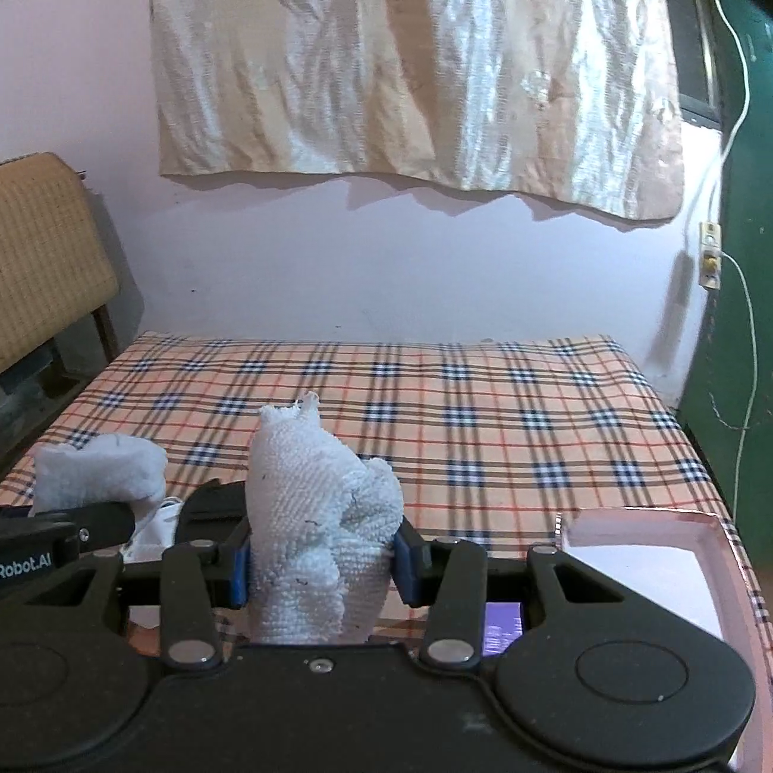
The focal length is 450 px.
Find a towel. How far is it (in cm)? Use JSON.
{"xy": [326, 514], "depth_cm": 10.6}
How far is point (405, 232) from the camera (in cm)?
93.3
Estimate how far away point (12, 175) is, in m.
0.70
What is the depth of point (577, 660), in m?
0.05
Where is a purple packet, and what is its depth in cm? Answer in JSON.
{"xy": [504, 624], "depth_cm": 21.5}
